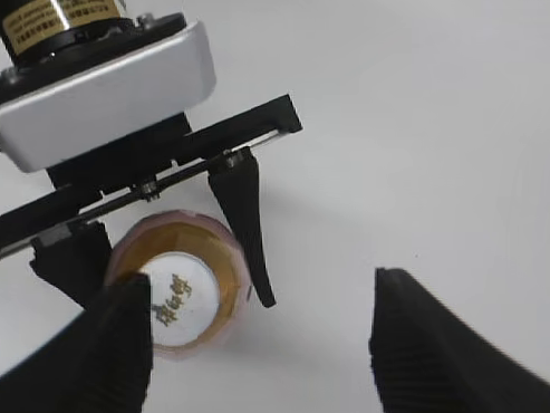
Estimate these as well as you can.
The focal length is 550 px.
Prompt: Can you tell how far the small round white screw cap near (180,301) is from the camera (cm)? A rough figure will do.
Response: 17

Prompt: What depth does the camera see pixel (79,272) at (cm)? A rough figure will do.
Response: 25

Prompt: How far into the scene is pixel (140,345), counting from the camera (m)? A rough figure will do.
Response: 0.11

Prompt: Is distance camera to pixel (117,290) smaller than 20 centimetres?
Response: yes

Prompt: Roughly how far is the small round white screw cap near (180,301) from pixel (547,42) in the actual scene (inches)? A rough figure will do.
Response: 20

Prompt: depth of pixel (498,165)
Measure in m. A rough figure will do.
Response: 0.50

